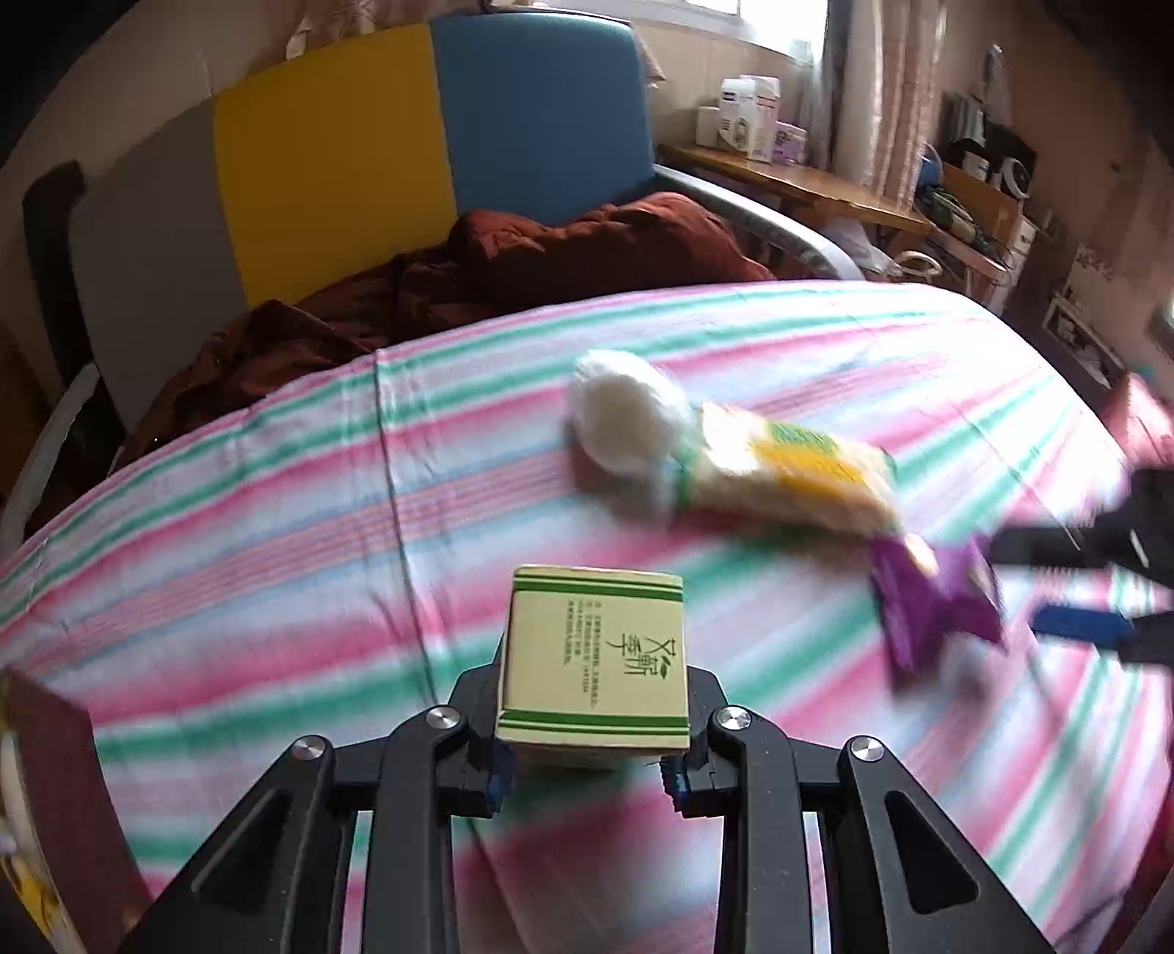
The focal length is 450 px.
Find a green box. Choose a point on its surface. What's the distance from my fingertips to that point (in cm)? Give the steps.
Where the fingertips would meet: pixel (583, 630), depth ≈ 13.1 cm
Green box: pixel (593, 657), depth ≈ 7.2 cm
Ahead = object depth - fingertip depth = 7.2 - 13.1 = -5.9 cm
Right of the fingertips ≈ 0.2 cm
Down from the fingertips ≈ -1.1 cm
Distance = √(ahead² + right² + down²) = √((-5.9)² + 0.2² + (-1.1)²) = 6.0 cm
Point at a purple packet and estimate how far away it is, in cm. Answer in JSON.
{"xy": [931, 591], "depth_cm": 13.0}
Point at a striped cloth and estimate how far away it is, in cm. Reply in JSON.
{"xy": [312, 561], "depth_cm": 16.0}
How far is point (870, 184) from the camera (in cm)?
86.6
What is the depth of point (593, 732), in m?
0.066
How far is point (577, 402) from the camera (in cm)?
18.6
